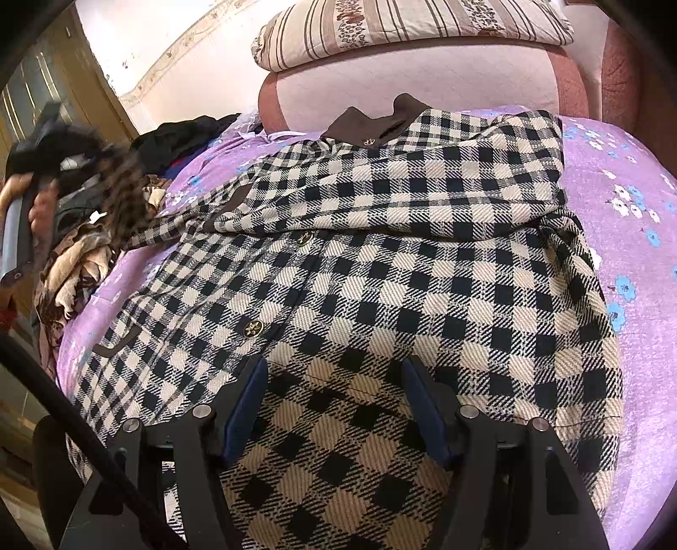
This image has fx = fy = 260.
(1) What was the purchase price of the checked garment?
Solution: The photo cannot show its price.
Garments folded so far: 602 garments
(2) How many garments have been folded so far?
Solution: So far, 602 garments have been folded.
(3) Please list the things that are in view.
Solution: In view are a checked garment, a purple flowered cover, a striped pillow or folded cloth, a pile of clothes, and gripper parts.
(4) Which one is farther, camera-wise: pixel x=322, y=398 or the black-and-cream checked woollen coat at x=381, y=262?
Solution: black-and-cream checked woollen coat at x=381, y=262
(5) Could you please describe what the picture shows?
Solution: The picture shows a black-and-cream checked garment with a brown collar laid out on a purple flowered cover, with gripper jaws in the foreground and a hand holding another device at the left.
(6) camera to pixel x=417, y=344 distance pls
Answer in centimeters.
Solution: 12.3
